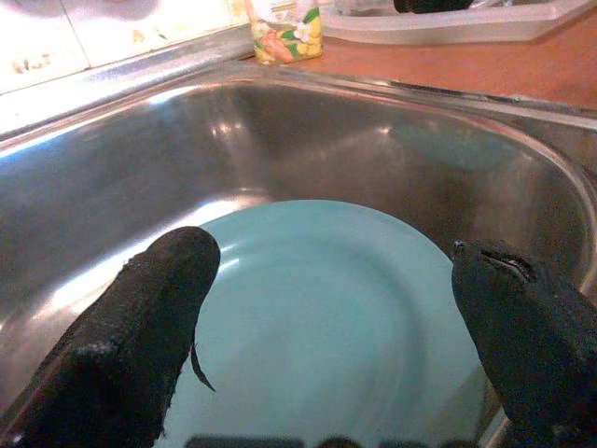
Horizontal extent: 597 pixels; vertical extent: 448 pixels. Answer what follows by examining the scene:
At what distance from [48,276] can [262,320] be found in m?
0.232

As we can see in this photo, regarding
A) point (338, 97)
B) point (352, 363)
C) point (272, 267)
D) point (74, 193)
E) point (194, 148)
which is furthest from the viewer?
point (194, 148)

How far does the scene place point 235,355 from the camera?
0.209 meters

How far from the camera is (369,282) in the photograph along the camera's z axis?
0.228 m

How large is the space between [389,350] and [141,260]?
0.471ft

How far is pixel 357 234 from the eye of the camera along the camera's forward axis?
254 millimetres

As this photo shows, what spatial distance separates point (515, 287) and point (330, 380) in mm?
131

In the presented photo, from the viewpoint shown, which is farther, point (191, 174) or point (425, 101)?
point (191, 174)

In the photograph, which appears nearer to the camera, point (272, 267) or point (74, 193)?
point (272, 267)

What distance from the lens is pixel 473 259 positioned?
0.089 m

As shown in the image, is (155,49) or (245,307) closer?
(245,307)

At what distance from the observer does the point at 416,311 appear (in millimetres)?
194

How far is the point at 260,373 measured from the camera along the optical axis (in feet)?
0.642

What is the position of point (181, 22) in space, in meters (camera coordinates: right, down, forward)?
(-0.143, -0.243, 0.444)

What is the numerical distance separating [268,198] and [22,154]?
222 mm

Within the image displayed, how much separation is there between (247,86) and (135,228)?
181mm

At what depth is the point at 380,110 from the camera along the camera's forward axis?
27.2 centimetres

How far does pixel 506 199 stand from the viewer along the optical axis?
0.203 metres

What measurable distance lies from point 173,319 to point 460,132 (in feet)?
0.694

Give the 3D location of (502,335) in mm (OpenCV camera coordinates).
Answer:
(42, 23, 78)

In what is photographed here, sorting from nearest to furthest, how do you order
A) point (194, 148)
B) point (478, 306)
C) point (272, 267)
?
1. point (478, 306)
2. point (272, 267)
3. point (194, 148)

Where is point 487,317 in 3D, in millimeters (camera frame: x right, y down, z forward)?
(42, 20, 83)

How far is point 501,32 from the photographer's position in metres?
0.340
